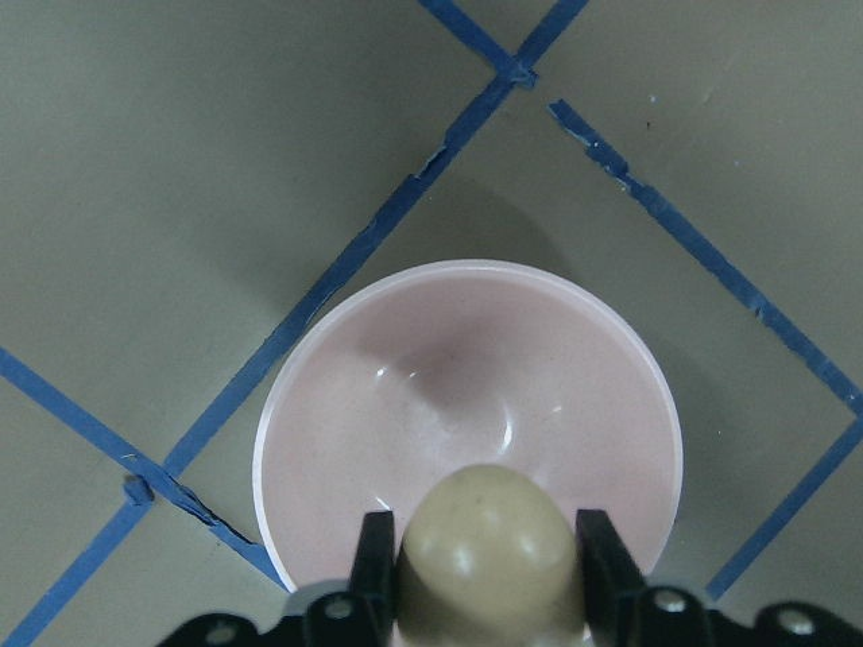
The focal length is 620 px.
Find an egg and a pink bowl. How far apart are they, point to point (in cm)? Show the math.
Egg: at (490, 573), depth: about 13.4 cm
Pink bowl: at (453, 364), depth: about 27.1 cm
Gap in the image plane: about 3.6 cm
Depth gap = 27.1 - 13.4 = 13.7 cm
Straight-line distance = sqrt(gap in the image plane^2 + depth gap^2) = sqrt(3.6^2 + 13.7^2) = 14.2 cm
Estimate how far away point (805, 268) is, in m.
0.292
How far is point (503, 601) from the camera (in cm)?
13.2
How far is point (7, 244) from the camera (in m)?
0.258
